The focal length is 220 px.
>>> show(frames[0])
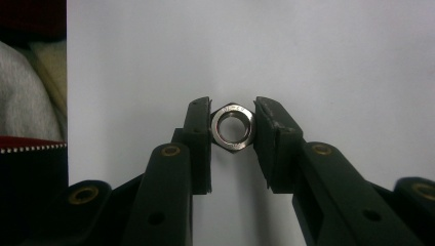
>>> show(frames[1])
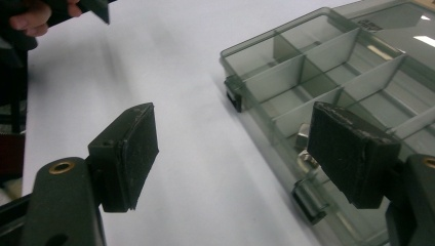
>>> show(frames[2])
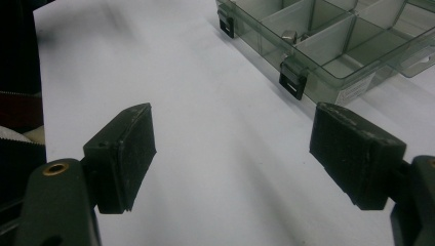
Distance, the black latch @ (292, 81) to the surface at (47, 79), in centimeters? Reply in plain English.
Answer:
They're about 30.6 cm apart.
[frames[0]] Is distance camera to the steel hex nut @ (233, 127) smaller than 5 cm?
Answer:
no
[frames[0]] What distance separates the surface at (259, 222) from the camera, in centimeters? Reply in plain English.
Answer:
10.7 cm.
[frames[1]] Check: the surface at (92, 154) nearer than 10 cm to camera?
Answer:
yes
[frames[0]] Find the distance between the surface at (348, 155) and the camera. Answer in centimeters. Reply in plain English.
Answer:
It's about 11.0 cm away.
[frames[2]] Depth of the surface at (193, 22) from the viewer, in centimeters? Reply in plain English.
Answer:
The surface at (193, 22) sits about 30.4 cm away.
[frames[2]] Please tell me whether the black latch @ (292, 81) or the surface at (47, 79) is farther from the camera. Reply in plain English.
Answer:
The surface at (47, 79) is further away.
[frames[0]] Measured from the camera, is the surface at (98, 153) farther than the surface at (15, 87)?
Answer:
no
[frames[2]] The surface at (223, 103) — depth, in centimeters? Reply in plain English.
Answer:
Maybe 21.0 cm.
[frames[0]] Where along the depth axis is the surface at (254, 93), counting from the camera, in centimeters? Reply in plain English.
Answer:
Estimated at 12.0 cm.
